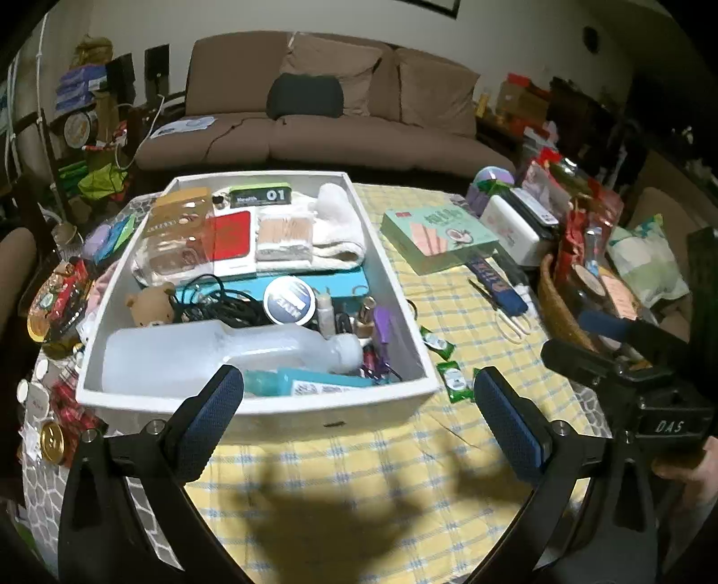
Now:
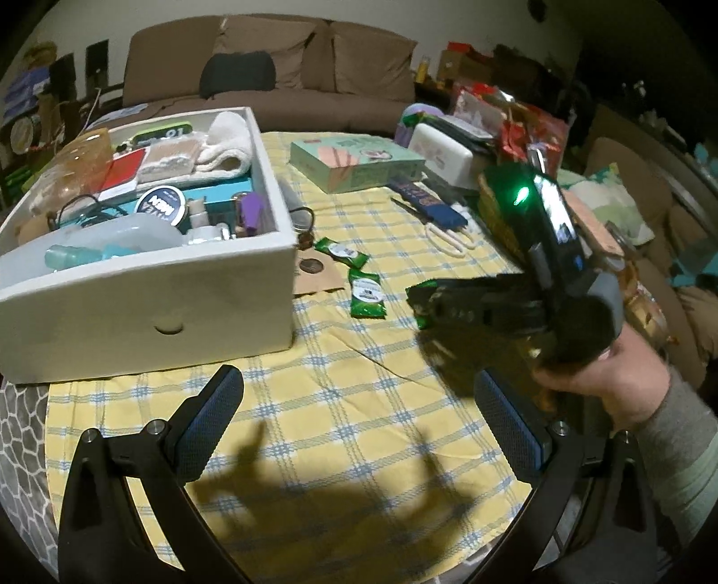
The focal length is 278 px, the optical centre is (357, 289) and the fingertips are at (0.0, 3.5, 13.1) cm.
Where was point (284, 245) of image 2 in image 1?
[431, 388]
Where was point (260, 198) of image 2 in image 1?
[389, 311]
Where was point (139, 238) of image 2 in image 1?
[305, 357]
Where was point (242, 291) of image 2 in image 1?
[396, 408]
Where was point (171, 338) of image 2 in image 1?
[330, 428]
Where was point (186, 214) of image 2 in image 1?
[315, 309]
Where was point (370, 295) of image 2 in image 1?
[457, 384]
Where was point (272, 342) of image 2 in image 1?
[394, 424]
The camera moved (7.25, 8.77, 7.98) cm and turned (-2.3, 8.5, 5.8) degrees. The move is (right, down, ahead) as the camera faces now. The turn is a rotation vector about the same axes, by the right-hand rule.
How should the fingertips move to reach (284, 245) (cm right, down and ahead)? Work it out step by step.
Match in image 1: (431, 388)
Lens distortion: too large to triangulate
Depth by eye ≈ 13.5 cm
Right of the camera ≈ -3.7 cm
Down from the camera ≈ -2.3 cm
Offset = (right, down, depth) − fingertips = (-3.7, -2.3, 13.5) − (0.0, 3.5, 13.1) = (-3.7, -5.8, 0.4) cm
Is that point where the fingertips would close? no
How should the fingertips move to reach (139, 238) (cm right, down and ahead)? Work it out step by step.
Match in image 1: (305, 357)
Lens distortion: too large to triangulate
Depth by eye ≈ 14.1 cm
Right of the camera ≈ -14.6 cm
Down from the camera ≈ -3.4 cm
Offset = (right, down, depth) − fingertips = (-14.6, -3.4, 14.1) − (0.0, 3.5, 13.1) = (-14.6, -6.9, 1.0) cm
Is that point where the fingertips would close? no
